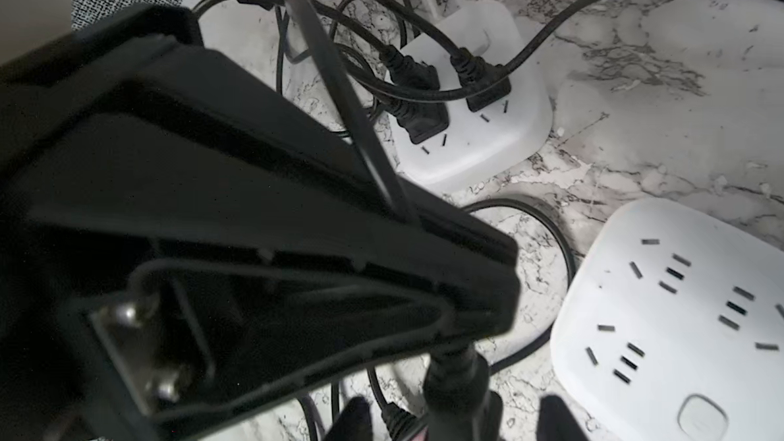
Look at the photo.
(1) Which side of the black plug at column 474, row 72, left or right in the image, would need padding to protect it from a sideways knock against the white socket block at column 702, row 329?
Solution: Right.
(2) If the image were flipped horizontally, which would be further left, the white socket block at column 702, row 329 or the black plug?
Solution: The white socket block.
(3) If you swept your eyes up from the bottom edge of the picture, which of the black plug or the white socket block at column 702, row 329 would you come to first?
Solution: The white socket block.
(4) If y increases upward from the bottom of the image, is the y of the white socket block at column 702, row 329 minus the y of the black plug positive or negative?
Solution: Negative.
